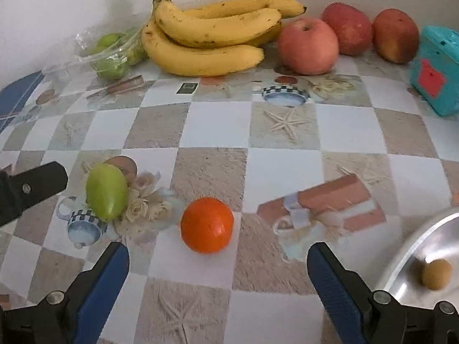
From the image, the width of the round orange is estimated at 3.6 centimetres.
